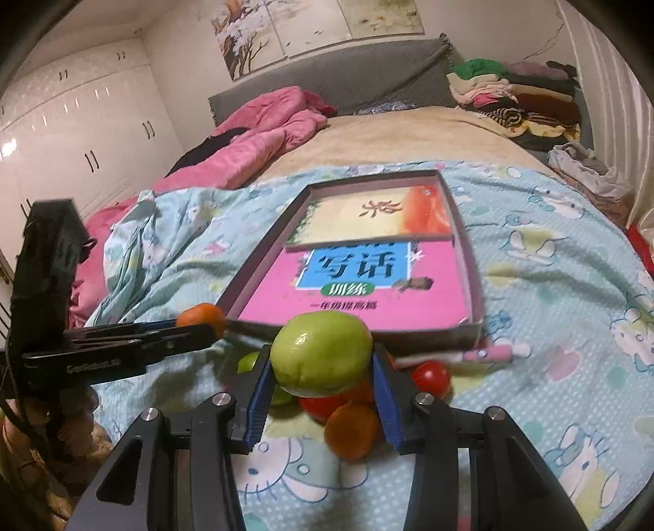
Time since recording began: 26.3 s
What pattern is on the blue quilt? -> It has cartoon animals and small dots on it.
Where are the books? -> The books are in the shallow tray on the bed.
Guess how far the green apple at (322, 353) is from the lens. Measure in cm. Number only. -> 9.8
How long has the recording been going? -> 26.3 s
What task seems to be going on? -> Picking up a green fruit
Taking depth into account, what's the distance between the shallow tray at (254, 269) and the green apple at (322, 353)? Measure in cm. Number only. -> 20.7
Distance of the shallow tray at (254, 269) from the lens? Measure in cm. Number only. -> 28.2
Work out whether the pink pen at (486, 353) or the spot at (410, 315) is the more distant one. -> spot at (410, 315)
